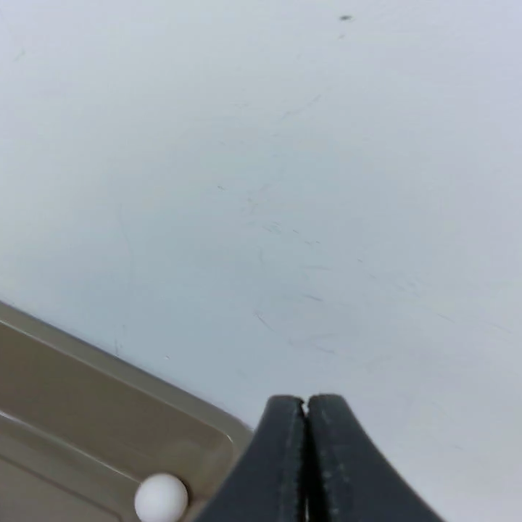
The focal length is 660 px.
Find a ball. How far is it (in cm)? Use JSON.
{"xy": [162, 497], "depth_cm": 48.7}
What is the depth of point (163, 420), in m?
0.487
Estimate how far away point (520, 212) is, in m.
0.311
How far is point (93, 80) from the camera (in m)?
0.341
